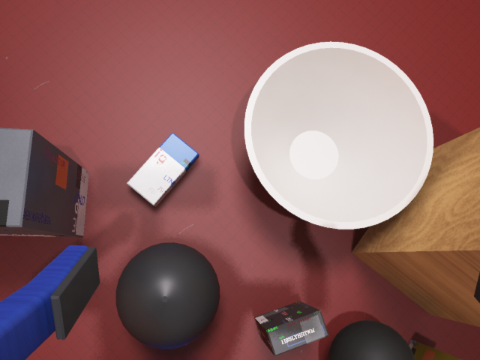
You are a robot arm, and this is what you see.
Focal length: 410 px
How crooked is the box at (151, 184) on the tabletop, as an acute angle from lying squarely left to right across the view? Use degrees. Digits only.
51
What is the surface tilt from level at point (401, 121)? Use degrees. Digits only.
59
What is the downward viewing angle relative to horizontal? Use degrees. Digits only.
78
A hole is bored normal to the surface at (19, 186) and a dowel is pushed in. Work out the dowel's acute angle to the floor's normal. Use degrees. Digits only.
0
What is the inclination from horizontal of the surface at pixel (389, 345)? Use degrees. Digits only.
37
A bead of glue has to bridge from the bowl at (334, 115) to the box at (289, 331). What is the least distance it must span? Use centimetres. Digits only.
5.2
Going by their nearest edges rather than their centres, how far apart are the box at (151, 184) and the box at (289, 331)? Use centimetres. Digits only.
11.0
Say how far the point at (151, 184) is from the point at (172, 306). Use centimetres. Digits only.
9.9
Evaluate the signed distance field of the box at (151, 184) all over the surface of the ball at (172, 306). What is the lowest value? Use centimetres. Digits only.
3.2
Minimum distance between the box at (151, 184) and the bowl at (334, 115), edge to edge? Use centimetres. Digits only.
5.2
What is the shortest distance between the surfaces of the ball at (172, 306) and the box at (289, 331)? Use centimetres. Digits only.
3.1
